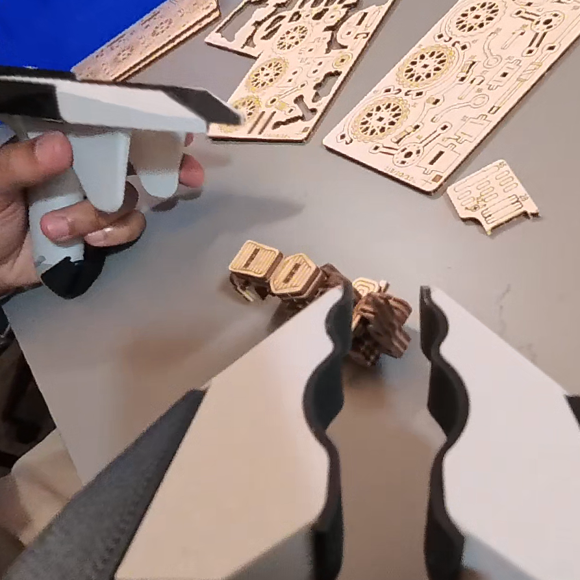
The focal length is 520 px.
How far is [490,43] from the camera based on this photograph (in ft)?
0.892

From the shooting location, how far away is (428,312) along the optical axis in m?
0.121

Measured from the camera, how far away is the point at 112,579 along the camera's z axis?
0.218ft

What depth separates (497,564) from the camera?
0.060m

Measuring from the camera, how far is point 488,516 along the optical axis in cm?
6.5

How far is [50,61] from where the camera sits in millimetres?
591

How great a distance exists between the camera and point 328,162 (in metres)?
0.294
